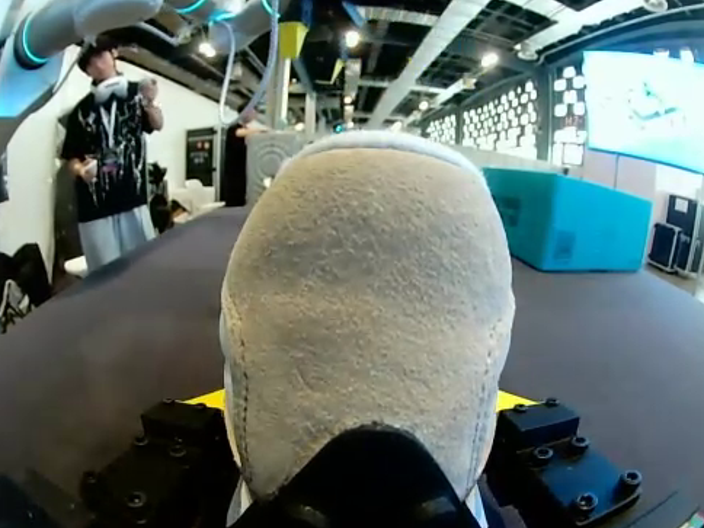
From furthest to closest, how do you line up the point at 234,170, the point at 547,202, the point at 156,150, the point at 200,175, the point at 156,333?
1. the point at 200,175
2. the point at 156,150
3. the point at 234,170
4. the point at 547,202
5. the point at 156,333

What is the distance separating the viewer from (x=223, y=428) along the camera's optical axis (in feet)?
0.264

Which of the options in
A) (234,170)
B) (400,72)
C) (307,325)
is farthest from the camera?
(400,72)

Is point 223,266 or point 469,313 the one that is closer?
point 469,313

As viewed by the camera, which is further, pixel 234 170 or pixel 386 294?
pixel 234 170

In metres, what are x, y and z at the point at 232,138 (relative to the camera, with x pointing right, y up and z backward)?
(-1.346, 1.402, -3.044)

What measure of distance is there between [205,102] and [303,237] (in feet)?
20.014

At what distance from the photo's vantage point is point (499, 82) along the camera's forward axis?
560.0 centimetres

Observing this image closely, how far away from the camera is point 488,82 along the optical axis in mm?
5821

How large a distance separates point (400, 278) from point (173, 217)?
4.189 metres

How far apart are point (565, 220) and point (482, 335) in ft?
1.334

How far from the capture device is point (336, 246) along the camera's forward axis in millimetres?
61

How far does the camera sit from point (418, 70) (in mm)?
5858

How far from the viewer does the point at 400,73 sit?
617.9cm

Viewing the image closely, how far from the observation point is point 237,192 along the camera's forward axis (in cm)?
331.5

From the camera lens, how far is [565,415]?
0.067 m

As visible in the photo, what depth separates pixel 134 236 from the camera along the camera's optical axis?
48.08 inches

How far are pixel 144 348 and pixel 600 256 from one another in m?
0.593

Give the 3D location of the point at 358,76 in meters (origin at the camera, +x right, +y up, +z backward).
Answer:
(0.120, 4.436, -6.271)

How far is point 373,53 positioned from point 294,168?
24.344ft

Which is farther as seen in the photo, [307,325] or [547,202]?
[547,202]

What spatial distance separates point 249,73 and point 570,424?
7398 mm

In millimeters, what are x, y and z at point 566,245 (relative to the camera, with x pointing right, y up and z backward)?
(311, 30, -366)
